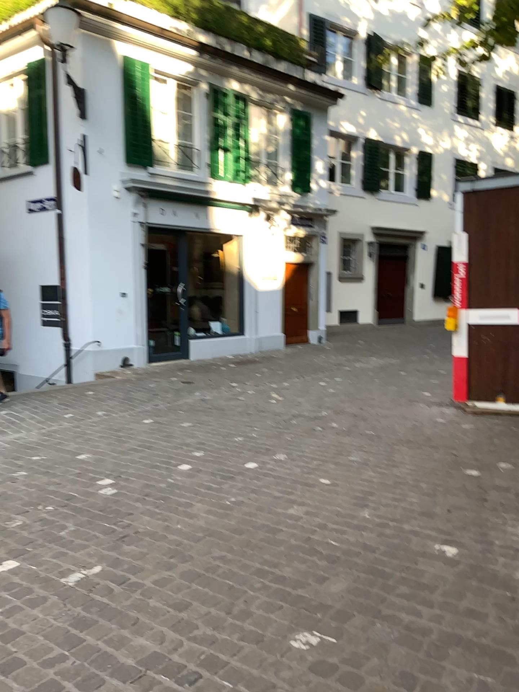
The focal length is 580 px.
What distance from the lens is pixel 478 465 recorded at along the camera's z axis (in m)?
4.24

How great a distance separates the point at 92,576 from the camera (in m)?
2.68

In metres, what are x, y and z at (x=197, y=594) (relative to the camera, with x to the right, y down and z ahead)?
(-0.26, 1.11, 2.49)

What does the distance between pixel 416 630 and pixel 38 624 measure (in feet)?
4.86

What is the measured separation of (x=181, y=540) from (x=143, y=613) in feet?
2.34

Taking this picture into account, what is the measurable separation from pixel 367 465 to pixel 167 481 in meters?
1.47

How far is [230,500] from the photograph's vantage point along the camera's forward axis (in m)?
3.65

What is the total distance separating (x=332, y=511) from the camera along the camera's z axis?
3.42 meters

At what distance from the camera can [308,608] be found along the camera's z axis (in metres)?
2.37

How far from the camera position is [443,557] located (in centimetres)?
279

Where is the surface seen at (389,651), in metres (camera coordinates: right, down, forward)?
(0.47, 1.13, 2.09)

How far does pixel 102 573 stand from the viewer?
2.70 metres

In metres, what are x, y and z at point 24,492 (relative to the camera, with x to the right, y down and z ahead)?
(-1.60, 1.05, 3.93)

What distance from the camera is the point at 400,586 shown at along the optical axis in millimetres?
2521

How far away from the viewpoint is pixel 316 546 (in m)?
2.95
